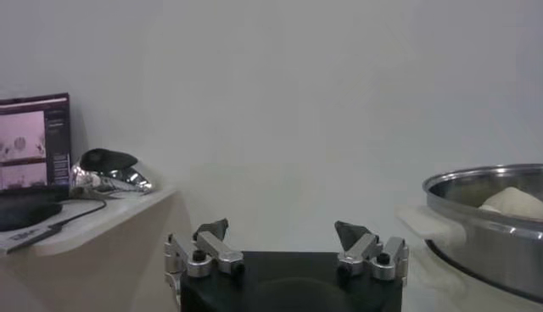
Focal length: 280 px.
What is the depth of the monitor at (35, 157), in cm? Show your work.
Physical span ~ 23.6 cm
Opposite edges: (35, 97), (35, 191)
Span in the image = 191 - 97 = 94 px
Depth = focal length * physical span / span in the image = 280 * 23.6 / 94 = 70.3 cm
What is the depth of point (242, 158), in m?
0.686
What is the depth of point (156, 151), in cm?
71.0
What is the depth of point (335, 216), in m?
0.674
